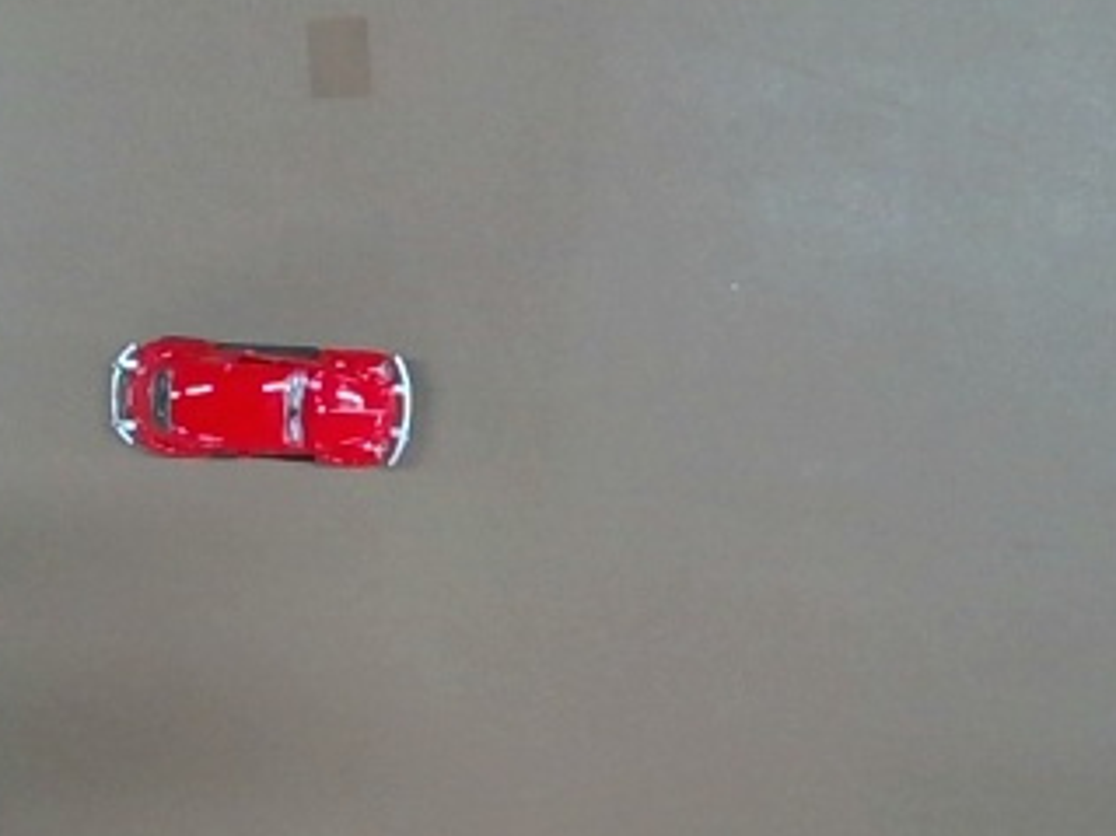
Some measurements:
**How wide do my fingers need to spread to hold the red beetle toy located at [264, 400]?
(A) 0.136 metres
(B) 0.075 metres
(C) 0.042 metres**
C

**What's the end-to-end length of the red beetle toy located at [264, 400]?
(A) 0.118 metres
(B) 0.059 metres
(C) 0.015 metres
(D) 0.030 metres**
A

